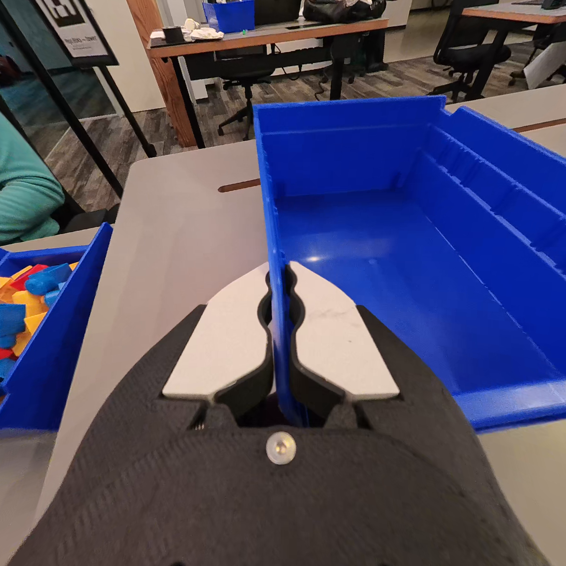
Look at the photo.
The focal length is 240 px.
The distance between the lens and the spot at (x=226, y=101) is 3.22 m.
Measured from the camera, the spot at (x=323, y=110) is 0.25 m away.
From the camera's viewpoint, the farther of the spot at (x=101, y=329) and the spot at (x=250, y=301) is the spot at (x=101, y=329).
Looking through the camera, the spot at (x=254, y=354) is about 0.07 m away.
The spot at (x=320, y=208) sits 0.30 m from the camera.
From the look of it, the spot at (x=514, y=359) is 0.18 m from the camera.
The distance from the spot at (x=250, y=301) to the spot at (x=514, y=359) is 0.21 m.
